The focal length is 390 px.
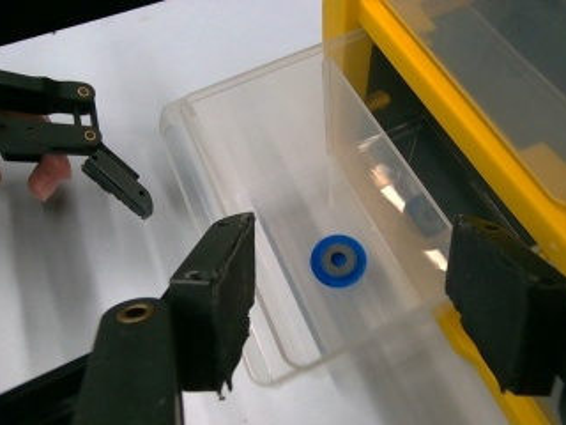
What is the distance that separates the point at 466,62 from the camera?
0.128 m

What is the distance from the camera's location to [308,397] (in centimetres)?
19.9

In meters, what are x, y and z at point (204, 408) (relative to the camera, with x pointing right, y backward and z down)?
(-0.041, -0.203, 0.102)

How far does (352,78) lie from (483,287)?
146 millimetres

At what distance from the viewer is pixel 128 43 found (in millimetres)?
337

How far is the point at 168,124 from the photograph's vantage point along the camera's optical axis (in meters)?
0.164

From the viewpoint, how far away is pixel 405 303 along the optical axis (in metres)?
0.215

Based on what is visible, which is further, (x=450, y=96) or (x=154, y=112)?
(x=154, y=112)

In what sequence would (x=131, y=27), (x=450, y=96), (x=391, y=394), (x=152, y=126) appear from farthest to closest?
(x=131, y=27) → (x=152, y=126) → (x=391, y=394) → (x=450, y=96)

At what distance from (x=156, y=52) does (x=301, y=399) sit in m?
0.289

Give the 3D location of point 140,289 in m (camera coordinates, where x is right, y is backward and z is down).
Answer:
(-0.085, -0.237, 0.046)

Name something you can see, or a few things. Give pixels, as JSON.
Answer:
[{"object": "blue ring", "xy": [338, 261]}]

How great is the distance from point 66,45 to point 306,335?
1.040 ft

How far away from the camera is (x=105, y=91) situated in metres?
0.314

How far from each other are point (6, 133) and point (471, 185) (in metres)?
0.246

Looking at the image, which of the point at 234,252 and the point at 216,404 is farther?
the point at 216,404

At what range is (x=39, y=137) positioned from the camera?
0.613 ft

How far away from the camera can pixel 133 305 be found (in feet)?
0.229
